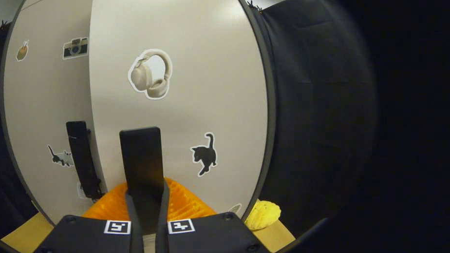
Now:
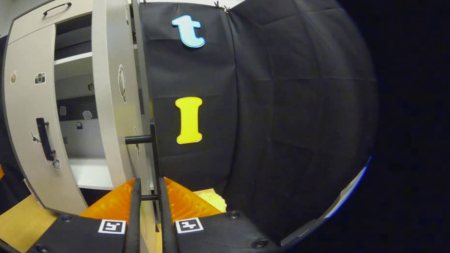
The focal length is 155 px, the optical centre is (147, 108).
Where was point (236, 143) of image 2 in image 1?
[274, 148]
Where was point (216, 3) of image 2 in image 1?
[250, 2]
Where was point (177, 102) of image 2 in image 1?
hidden
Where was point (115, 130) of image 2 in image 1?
moved
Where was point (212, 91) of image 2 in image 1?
hidden
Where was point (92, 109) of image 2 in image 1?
hidden
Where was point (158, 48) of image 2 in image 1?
hidden
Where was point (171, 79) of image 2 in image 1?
hidden
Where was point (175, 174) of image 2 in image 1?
hidden
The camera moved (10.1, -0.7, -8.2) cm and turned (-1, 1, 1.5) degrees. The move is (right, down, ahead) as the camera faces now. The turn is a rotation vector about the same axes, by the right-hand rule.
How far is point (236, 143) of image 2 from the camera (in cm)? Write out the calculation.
In image 1: (274, 148)
Lens distortion: too large to triangulate
Estimated depth ≈ 44.5 cm
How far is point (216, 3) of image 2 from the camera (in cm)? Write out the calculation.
In image 1: (250, 2)
Lens distortion: too large to triangulate
Estimated depth ≈ 44.6 cm
